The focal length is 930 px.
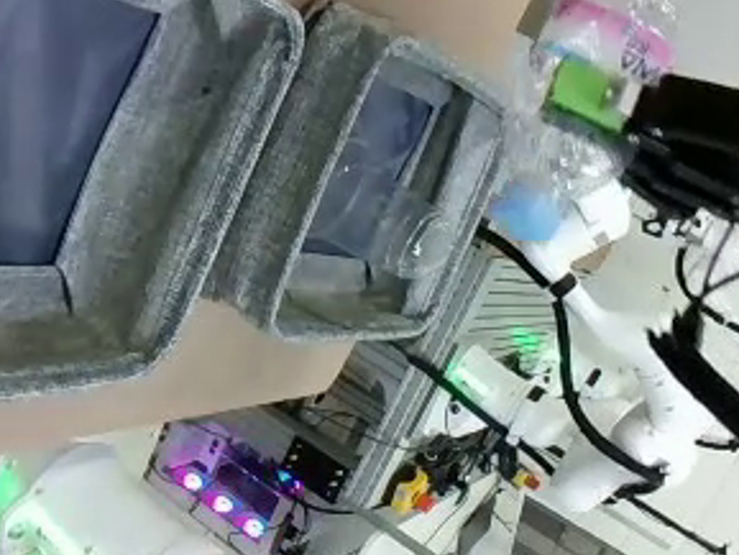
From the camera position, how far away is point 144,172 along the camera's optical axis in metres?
0.515

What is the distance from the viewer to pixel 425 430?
1922mm

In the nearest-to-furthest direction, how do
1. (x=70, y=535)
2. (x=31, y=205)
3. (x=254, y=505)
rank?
(x=31, y=205) → (x=70, y=535) → (x=254, y=505)

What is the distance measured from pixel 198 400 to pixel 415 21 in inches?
13.94

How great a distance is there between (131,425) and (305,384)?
270mm

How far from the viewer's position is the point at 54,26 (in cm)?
42.6

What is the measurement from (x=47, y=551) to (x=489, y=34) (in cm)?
63.7

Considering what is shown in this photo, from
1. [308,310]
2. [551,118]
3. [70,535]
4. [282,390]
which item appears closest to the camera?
[551,118]

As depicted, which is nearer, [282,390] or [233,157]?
[233,157]

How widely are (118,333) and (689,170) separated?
1.056 feet

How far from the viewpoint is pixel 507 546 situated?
9.778 feet

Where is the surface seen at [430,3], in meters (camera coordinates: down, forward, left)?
(-0.223, 0.737, -0.051)

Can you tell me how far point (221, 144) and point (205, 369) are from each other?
282 mm

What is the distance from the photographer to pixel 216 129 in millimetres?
503

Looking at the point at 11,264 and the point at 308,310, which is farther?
the point at 308,310

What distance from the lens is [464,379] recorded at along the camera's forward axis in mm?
1928

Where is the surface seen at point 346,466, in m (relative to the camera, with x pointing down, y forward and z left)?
(0.390, 1.898, 0.046)

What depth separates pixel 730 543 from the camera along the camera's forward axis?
3093 mm

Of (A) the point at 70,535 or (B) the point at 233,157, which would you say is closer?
(B) the point at 233,157

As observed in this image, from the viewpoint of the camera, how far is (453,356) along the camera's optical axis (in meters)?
1.880

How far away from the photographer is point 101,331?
1.720 ft

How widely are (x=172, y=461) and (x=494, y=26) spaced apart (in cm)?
200.5

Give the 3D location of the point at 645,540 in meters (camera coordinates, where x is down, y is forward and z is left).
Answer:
(0.897, 3.050, -0.968)
